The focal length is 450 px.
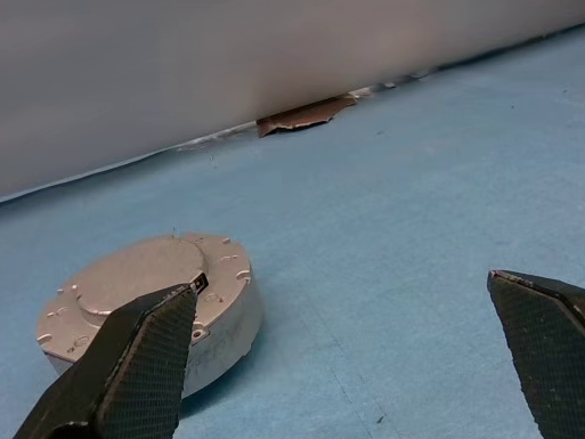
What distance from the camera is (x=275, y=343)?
0.22 m

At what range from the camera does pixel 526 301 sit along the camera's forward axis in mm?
88

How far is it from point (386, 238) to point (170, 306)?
0.20m

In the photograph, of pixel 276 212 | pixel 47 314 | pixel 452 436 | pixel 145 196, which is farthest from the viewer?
pixel 145 196

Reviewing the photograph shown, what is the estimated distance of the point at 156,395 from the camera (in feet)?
0.26

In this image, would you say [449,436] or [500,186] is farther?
[500,186]

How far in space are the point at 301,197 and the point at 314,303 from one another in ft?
0.39

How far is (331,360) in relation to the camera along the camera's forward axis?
8.04 inches

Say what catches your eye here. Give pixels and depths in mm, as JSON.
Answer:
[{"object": "motor housing", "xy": [226, 338], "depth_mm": 185}, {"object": "lid", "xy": [153, 276], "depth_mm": 194}]

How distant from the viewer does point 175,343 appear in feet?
0.30

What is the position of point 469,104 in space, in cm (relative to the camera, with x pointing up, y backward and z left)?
(11.2, -43.8, -17.3)

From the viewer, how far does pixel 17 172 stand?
0.44 m

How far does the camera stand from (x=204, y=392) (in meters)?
0.20

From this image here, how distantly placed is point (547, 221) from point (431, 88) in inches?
10.80

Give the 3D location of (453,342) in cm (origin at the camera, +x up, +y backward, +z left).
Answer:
(-5.5, -19.9, -7.2)

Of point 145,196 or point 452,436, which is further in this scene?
point 145,196

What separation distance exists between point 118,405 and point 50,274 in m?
0.29

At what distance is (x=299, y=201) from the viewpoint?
0.34 m
